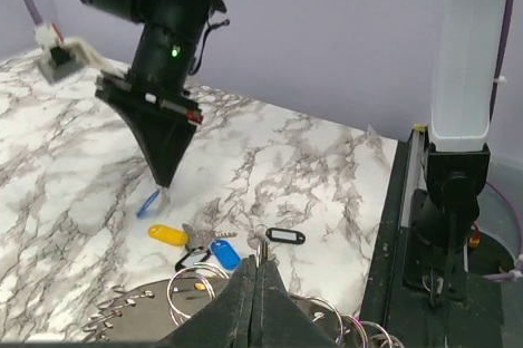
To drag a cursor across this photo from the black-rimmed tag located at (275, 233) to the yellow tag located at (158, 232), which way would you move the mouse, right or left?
Left
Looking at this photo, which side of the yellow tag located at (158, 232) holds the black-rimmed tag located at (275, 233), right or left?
Right
